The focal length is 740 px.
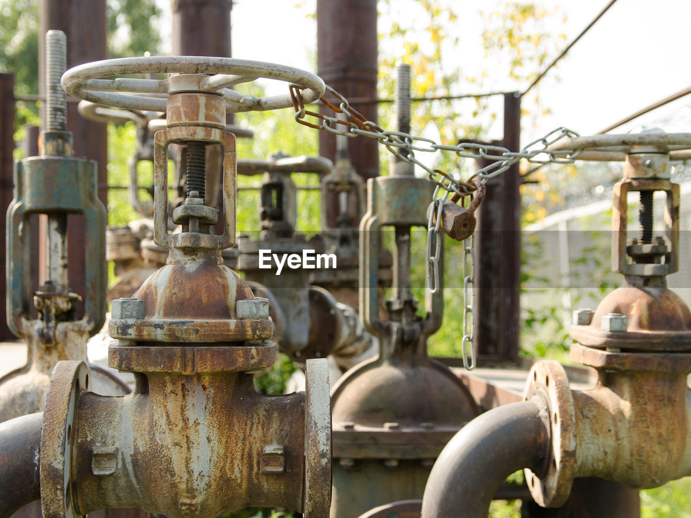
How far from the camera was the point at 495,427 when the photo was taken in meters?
1.63

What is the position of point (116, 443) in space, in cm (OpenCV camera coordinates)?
(-44, 35, 142)

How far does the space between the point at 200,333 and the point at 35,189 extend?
32.6 inches

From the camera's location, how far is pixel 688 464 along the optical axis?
1646 mm

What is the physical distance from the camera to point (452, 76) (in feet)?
27.3

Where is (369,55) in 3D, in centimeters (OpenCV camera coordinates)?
(14, -117, 423)

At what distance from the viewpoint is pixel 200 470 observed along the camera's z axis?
4.53ft

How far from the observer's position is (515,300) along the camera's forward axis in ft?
12.4

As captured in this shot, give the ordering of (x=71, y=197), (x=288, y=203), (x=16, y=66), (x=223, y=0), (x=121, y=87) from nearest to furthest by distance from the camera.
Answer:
(x=121, y=87) < (x=71, y=197) < (x=288, y=203) < (x=223, y=0) < (x=16, y=66)

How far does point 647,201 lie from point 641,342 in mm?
372

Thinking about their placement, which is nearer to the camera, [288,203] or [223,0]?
[288,203]

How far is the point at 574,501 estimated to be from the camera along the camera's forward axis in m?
2.16

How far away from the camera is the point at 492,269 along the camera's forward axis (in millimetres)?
3791

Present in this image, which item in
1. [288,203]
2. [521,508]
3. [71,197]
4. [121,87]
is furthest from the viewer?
[288,203]

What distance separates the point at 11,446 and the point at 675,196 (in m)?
1.57

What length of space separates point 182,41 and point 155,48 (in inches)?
611

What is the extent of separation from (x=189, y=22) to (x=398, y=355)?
2293 mm

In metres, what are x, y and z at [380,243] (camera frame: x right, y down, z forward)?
(0.15, -0.06, 3.04)

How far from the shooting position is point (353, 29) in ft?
13.8

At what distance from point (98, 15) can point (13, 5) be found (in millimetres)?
16352

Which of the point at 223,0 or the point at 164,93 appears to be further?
the point at 223,0

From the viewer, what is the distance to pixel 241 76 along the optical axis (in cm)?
136

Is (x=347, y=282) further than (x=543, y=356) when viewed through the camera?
No
